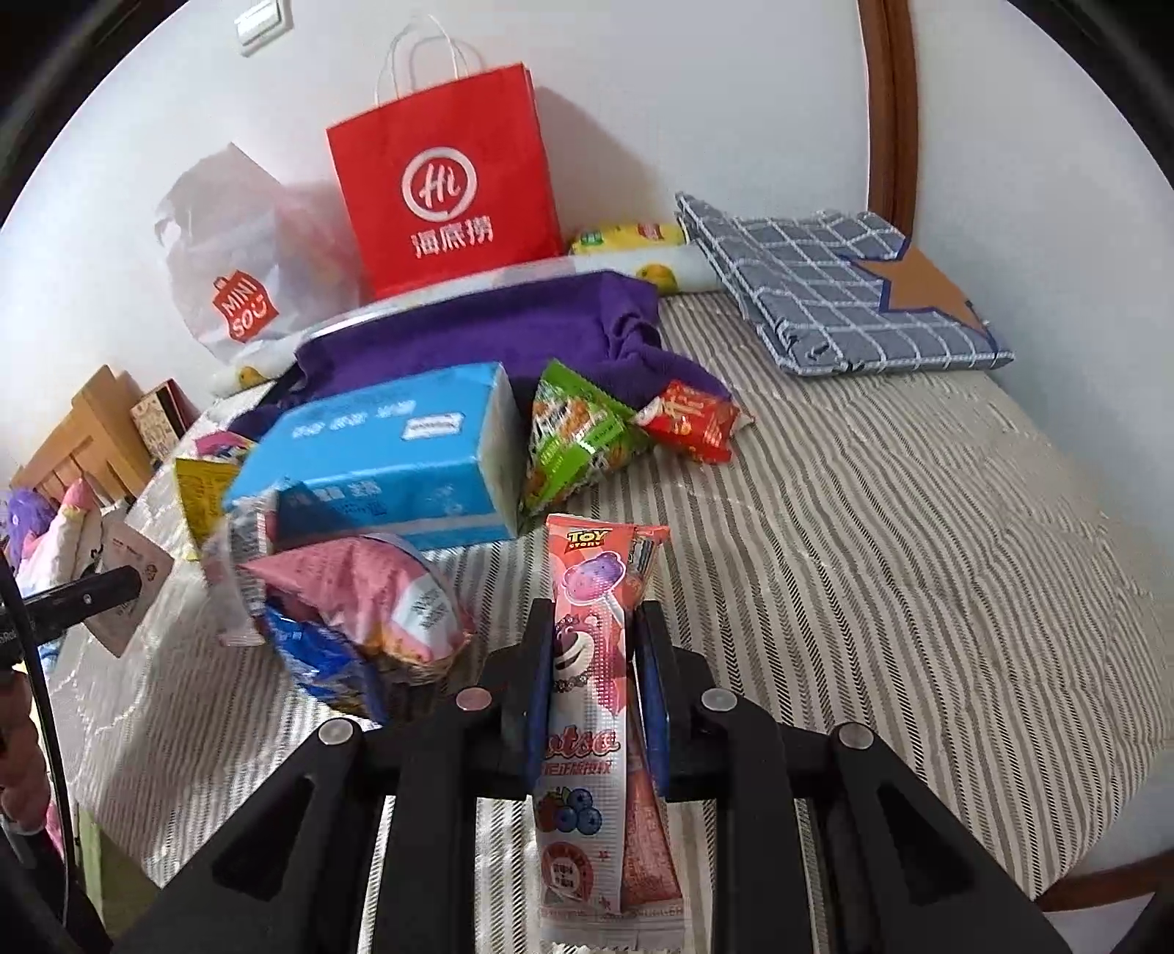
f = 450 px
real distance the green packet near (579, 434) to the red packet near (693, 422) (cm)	6.3
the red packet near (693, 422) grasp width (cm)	4.5
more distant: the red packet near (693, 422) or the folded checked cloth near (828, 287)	folded checked cloth
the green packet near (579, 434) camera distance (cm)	19.2
